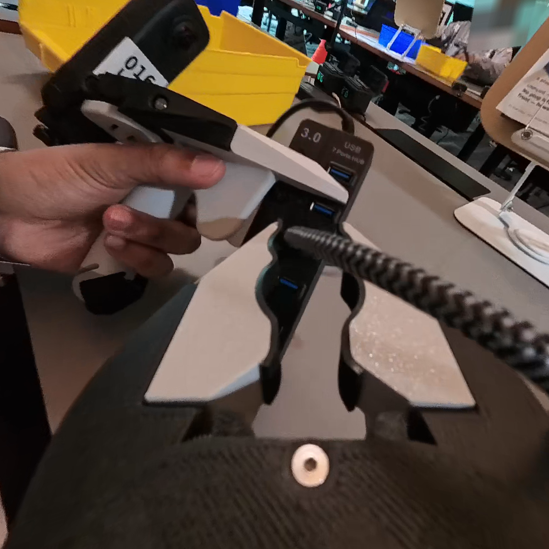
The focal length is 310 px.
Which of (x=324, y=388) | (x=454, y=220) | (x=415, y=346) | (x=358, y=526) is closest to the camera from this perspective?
(x=358, y=526)

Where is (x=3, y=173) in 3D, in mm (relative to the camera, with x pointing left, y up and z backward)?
(130, 50, -165)

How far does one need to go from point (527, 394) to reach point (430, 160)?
637 mm

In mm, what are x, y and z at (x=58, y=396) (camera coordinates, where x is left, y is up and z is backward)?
(110, -62, -183)

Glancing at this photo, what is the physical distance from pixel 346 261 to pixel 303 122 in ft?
0.408

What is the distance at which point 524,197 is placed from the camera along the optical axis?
2.006 m

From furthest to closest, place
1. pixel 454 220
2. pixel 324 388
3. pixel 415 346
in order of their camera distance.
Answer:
pixel 454 220 > pixel 324 388 > pixel 415 346

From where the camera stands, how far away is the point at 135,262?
185mm

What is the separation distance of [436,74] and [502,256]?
5.900ft

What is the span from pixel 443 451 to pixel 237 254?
80 mm

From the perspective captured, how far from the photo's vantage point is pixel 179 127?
15.5 centimetres

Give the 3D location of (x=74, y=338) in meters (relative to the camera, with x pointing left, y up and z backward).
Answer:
(0.116, -0.036, -0.205)

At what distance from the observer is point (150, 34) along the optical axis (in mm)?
189

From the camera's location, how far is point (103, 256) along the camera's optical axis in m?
0.188

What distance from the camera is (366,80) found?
2.176 ft

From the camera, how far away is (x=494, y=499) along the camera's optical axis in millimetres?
45

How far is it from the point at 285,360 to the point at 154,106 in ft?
0.559

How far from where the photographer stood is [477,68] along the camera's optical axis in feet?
5.691

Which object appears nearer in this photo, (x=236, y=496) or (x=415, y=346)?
(x=236, y=496)

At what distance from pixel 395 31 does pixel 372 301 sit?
242.0cm

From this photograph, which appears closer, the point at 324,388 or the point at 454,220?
the point at 324,388

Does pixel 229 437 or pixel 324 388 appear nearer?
pixel 229 437

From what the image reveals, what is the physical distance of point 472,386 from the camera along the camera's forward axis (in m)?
0.063
